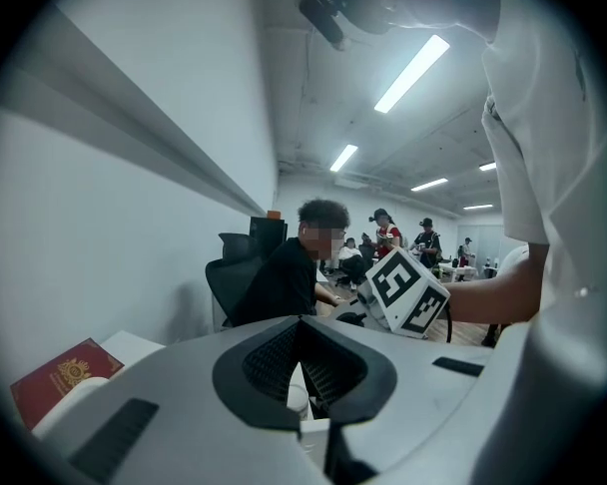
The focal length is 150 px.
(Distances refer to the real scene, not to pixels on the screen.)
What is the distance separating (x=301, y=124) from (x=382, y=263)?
3370 millimetres

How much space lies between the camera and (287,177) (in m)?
4.609

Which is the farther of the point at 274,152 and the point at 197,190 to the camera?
the point at 274,152

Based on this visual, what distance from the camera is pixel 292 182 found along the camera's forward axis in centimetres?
462.7

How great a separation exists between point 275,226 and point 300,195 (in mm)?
3482

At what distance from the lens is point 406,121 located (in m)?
2.022

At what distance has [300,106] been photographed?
2.075m

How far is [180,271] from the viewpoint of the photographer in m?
0.735

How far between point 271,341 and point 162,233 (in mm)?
827

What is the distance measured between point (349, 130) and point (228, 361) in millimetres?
3632

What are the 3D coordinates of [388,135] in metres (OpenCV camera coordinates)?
(1.791, -2.239, 2.520)

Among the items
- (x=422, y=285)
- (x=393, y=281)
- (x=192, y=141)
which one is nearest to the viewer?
(x=422, y=285)

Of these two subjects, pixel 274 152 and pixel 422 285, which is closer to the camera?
pixel 422 285

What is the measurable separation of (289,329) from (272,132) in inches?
125.26

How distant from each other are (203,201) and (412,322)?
1191 mm

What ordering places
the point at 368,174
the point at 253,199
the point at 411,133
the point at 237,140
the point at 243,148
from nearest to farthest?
1. the point at 237,140
2. the point at 243,148
3. the point at 253,199
4. the point at 411,133
5. the point at 368,174

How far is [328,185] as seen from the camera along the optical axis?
15.579 feet

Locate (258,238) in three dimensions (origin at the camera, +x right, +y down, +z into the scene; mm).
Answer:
(-453, -44, 1468)

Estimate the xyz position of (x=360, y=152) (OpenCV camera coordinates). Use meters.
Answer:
(1.436, -2.251, 3.306)

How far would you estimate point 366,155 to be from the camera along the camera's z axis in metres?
3.385

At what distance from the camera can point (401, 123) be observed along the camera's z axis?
211.1 cm

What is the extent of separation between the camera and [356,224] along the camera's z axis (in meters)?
4.843

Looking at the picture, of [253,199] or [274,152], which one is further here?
[274,152]
